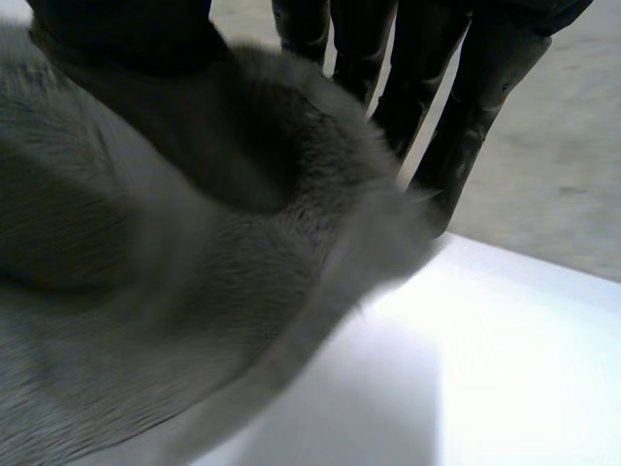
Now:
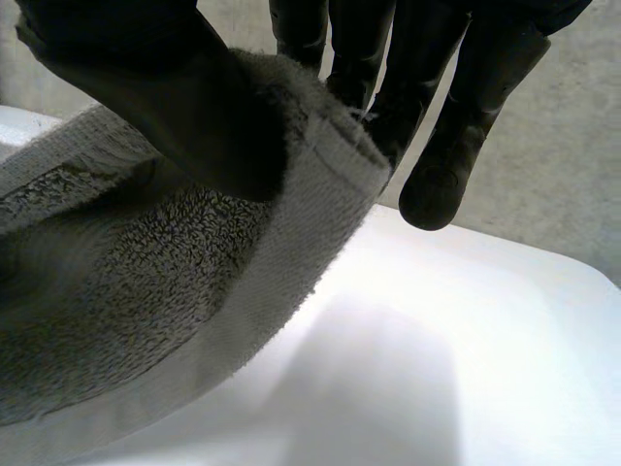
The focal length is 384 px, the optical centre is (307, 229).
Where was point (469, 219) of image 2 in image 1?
[580, 260]
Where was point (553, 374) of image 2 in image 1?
out of view
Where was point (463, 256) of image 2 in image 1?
[600, 308]
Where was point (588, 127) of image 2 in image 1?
out of view
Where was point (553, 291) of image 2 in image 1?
out of view
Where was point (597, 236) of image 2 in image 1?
out of view
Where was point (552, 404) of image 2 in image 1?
out of view
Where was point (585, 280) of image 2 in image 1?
out of view
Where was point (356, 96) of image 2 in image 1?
moved
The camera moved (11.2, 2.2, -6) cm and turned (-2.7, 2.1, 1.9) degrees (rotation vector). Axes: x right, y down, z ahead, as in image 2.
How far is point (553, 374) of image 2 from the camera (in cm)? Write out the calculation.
Same point in image 1: out of view, so can't triangulate
Depth by eye ≈ 30.6 cm
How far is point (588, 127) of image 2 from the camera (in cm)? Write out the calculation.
Same point in image 1: out of view, so can't triangulate
Depth by eye ≈ 54.5 cm
